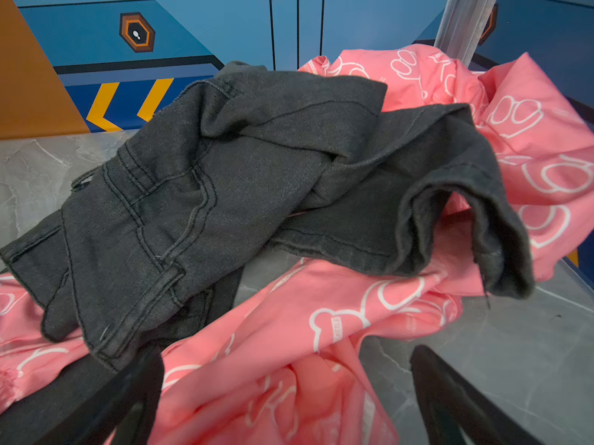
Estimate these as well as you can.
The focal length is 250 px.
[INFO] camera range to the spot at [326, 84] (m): 0.155
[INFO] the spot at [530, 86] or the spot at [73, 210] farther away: spot at [530, 86]
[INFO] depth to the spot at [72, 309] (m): 0.154
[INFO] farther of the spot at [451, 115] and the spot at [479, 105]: spot at [479, 105]
